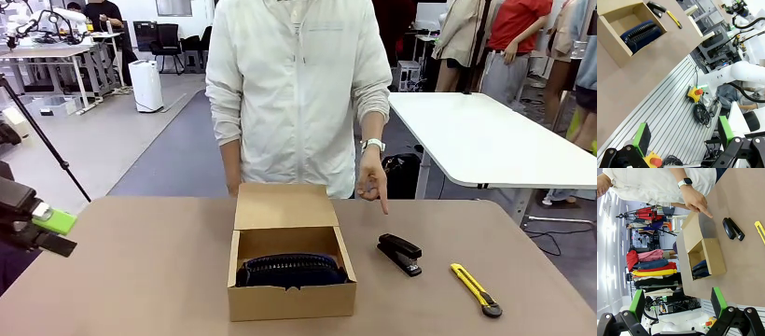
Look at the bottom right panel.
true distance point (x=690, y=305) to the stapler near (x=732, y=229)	300 cm.
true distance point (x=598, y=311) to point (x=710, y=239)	341 cm.
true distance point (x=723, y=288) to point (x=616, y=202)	602 cm.
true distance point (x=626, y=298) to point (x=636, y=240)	324 cm.
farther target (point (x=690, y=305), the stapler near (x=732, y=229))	Point (x=690, y=305).
